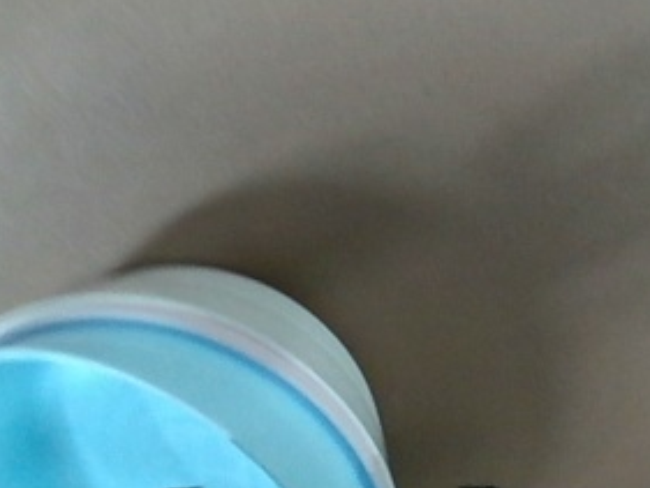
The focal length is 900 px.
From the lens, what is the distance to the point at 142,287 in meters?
0.209

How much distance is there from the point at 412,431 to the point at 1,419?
0.102m

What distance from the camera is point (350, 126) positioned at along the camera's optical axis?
0.215 m

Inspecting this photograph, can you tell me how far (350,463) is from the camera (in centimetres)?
18.9

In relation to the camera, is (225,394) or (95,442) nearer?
(225,394)

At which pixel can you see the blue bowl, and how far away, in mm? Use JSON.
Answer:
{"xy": [84, 482], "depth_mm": 239}

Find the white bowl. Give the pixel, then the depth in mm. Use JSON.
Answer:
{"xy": [264, 334], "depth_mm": 195}

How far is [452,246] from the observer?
221mm

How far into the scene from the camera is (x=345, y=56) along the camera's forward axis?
0.690 ft

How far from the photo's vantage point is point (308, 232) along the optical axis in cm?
22.5

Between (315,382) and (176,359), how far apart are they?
0.031 meters

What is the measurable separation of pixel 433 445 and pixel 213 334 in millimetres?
82

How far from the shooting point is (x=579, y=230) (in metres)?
0.213

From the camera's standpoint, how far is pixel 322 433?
185mm

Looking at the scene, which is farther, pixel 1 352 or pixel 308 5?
pixel 308 5

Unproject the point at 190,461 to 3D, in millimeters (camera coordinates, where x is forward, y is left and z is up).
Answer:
(233, 34, -55)

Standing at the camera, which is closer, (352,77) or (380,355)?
(352,77)

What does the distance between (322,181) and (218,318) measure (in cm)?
4.7

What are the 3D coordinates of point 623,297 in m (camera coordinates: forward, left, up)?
(0.217, -0.074, -0.013)
